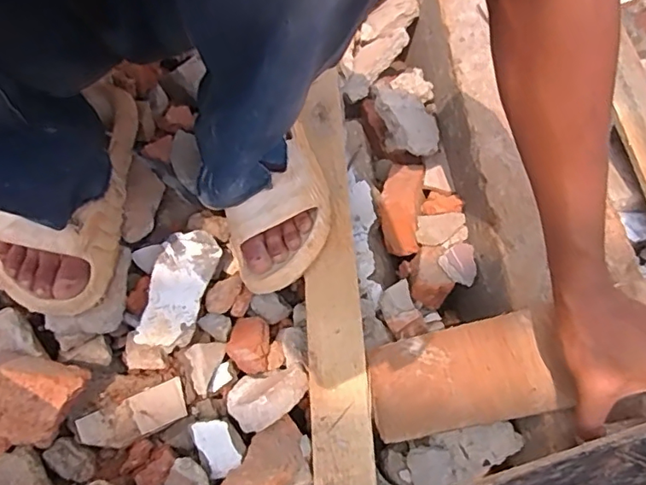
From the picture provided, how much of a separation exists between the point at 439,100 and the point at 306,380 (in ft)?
1.462

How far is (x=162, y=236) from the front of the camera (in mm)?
606

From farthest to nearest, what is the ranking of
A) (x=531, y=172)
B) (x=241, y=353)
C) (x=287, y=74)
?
(x=241, y=353) → (x=531, y=172) → (x=287, y=74)

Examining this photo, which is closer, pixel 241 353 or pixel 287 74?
pixel 287 74

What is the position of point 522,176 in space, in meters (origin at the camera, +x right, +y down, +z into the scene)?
(0.227, -0.075, 0.595)

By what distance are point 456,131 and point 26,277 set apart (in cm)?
51.9

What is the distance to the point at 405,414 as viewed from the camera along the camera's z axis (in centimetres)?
51.0

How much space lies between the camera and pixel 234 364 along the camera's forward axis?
578 millimetres

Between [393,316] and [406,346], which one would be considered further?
[393,316]

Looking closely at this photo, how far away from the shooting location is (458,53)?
67.6 cm

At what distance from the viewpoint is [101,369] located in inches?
21.12

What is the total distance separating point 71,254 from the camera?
0.514 meters

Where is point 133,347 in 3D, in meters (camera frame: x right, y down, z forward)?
(-0.200, 0.112, 0.554)

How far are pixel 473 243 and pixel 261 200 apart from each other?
261 mm

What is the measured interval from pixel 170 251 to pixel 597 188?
16.45 inches

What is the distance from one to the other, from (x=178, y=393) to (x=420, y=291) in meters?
0.288

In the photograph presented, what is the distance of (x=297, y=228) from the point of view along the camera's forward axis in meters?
0.560

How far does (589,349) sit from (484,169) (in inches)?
9.94

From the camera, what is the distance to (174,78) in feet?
2.299

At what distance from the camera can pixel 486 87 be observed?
65.9cm

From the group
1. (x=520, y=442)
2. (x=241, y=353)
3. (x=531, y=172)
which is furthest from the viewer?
(x=241, y=353)

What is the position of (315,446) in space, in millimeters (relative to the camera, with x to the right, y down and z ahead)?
(-7, 188, 485)

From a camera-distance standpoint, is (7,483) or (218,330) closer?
(7,483)
